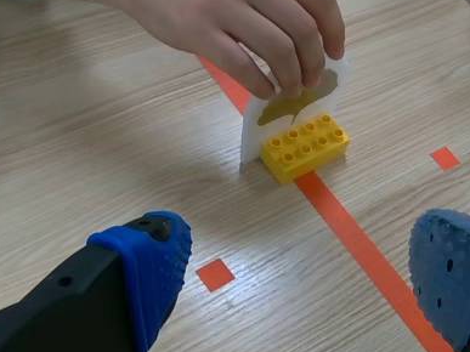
Before the grasp: does the yellow brick at <313, 142> fit within a 4 in grip aperture?
[A] Yes
[B] No
[A] Yes
Looking at this picture, how long is the yellow brick at <313, 142>?
[A] 1.7 in
[B] 2.6 in
[B] 2.6 in
